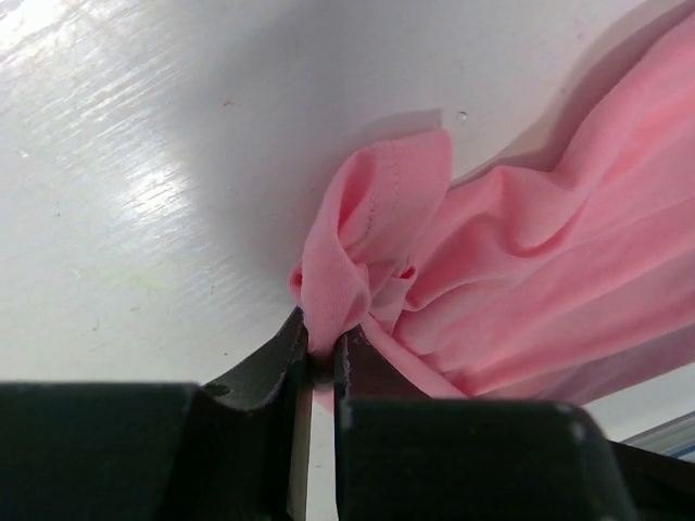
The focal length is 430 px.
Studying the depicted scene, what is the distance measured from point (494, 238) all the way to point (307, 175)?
0.217 feet

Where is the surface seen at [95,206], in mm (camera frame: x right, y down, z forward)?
(-68, -15, 115)

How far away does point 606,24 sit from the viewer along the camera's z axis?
11.1 centimetres

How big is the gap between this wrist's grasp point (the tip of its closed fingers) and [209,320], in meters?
0.04

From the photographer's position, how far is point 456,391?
0.19m

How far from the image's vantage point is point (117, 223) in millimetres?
119

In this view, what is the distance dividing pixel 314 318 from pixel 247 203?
3.9 centimetres

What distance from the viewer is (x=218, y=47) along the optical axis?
9.6cm

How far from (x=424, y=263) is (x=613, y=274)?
81mm

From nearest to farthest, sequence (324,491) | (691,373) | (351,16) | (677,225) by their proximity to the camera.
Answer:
1. (324,491)
2. (351,16)
3. (677,225)
4. (691,373)

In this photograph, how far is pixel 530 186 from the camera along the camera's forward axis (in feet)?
0.43

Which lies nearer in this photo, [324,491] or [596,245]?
[324,491]

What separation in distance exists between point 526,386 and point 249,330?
0.468 feet

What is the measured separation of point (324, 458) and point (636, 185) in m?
0.14

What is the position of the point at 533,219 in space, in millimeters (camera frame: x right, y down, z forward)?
(60, -14, 135)

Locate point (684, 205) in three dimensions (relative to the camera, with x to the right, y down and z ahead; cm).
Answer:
(12.5, -2.1, 15.5)

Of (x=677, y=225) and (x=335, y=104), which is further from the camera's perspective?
(x=677, y=225)

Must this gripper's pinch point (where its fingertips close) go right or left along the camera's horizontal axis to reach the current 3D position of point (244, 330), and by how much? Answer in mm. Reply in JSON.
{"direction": "left", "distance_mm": 32}

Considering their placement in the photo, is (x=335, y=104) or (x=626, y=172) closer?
(x=335, y=104)

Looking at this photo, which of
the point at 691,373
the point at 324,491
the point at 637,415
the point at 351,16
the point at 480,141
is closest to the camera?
the point at 324,491

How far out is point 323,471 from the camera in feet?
0.19

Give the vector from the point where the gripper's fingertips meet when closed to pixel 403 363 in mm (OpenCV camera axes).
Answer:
(28, 21, 14)

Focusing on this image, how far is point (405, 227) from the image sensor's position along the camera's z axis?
5.13 inches

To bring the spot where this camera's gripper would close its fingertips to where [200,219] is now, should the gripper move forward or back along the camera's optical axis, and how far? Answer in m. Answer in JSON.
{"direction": "back", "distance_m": 0.025}

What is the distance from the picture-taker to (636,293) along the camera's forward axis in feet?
0.61

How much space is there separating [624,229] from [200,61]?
0.15 m

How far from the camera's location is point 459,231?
14.3cm
